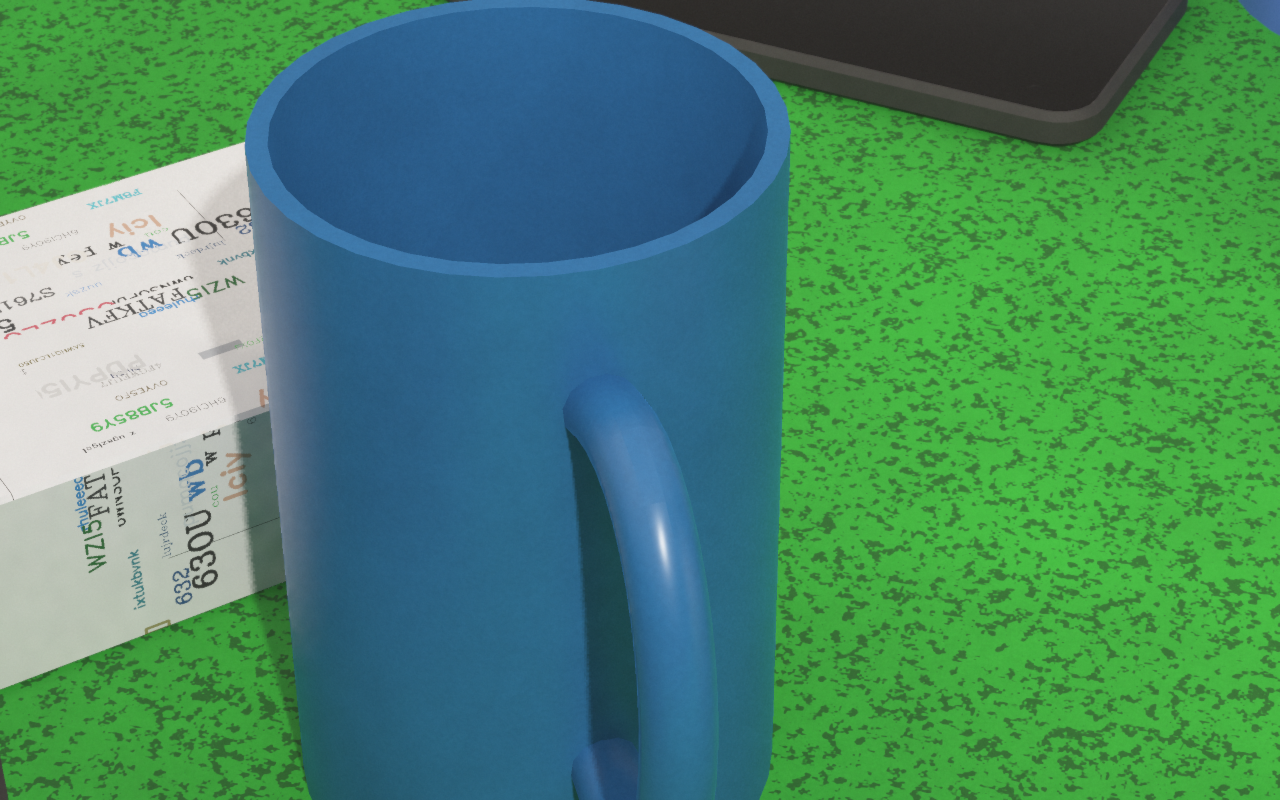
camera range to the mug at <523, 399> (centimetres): 37.6
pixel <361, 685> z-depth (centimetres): 41.5
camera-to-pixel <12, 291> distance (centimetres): 49.5
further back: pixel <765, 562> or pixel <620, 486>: pixel <765, 562>
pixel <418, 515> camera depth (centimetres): 39.0
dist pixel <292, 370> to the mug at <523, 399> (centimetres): 3.6
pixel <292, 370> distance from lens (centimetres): 39.3
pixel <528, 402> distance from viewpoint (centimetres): 37.6
